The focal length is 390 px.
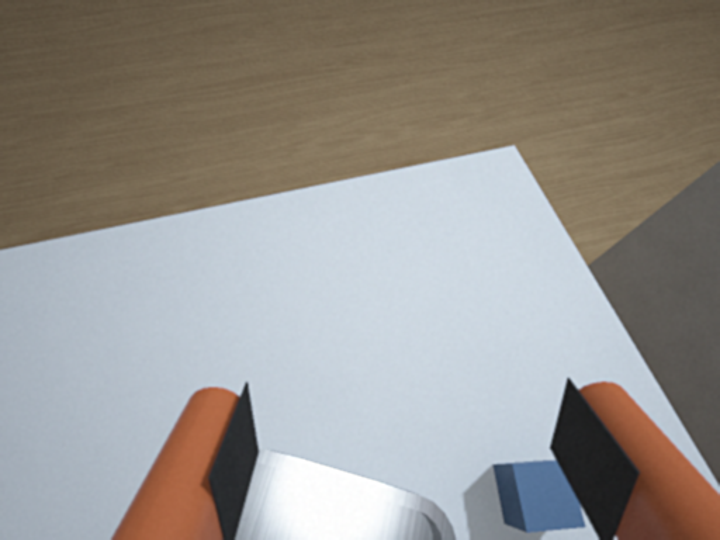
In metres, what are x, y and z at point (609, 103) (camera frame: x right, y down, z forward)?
(0.804, -0.537, 1.262)

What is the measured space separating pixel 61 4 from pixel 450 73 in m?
1.362

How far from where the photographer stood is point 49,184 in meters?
1.027

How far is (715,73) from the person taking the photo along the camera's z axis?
1352 mm

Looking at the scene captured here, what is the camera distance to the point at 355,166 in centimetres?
110.0

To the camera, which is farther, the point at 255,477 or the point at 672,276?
the point at 672,276

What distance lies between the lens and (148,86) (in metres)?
1.202

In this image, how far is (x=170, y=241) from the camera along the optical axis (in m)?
0.233

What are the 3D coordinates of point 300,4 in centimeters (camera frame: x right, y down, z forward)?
(-21.6, -95.9, 141.9)

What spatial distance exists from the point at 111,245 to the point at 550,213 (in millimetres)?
272

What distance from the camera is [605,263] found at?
2.068 feet

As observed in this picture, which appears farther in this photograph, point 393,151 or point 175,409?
point 393,151

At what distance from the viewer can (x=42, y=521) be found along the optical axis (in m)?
0.170

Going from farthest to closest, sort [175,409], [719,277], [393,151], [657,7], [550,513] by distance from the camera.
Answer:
[657,7] > [393,151] > [719,277] > [175,409] > [550,513]

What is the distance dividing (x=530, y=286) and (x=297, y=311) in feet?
0.448

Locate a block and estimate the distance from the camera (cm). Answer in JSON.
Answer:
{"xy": [536, 497], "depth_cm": 16.1}

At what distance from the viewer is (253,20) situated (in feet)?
4.486

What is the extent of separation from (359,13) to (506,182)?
1.441 m
